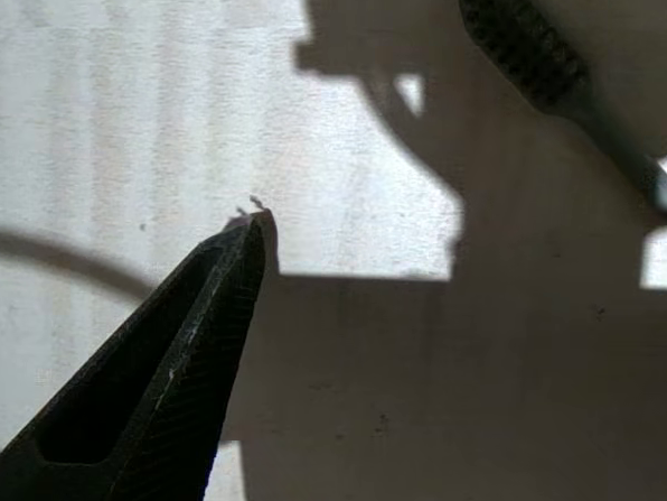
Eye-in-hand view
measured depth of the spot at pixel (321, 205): 135 millimetres.
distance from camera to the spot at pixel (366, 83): 126 millimetres.
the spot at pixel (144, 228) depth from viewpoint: 146 millimetres.
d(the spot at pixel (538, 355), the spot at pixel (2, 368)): 111 millimetres.
